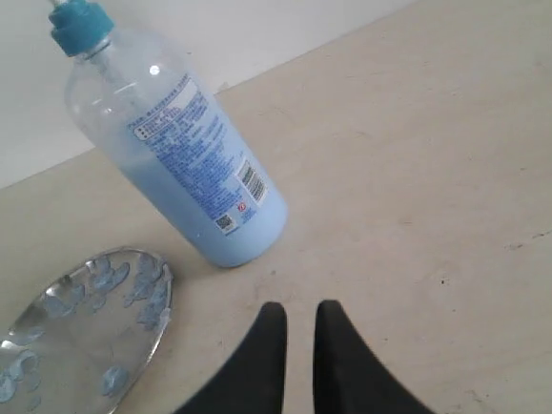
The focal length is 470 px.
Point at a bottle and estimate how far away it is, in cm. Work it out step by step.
Pixel: (195, 172)
Opposite edges: (118, 167), (203, 88)
Size in pixels = sqrt((203 - 118)^2 + (167 - 88)^2) = 116 px
Real size ≈ 8.0 cm
Distance = focal length * real size / size in pixels = 470 * 8.0 / 116 = 32.4 cm
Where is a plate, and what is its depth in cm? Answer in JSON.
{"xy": [67, 334], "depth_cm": 43.8}
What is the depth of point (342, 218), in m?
0.380
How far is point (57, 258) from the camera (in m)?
0.554
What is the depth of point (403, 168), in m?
0.388
